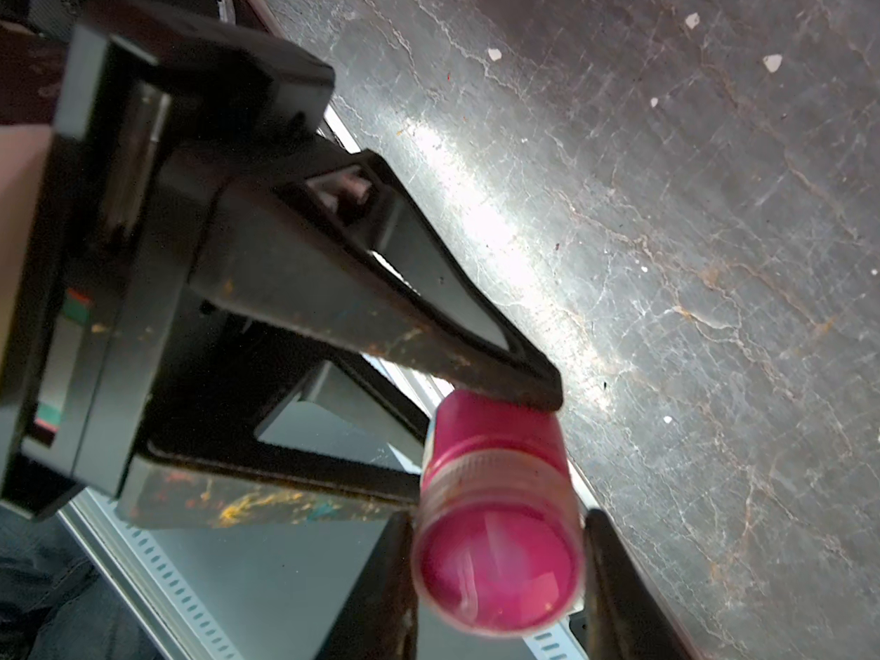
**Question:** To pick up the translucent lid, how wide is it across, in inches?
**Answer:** 1.2

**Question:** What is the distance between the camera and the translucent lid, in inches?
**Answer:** 3.4

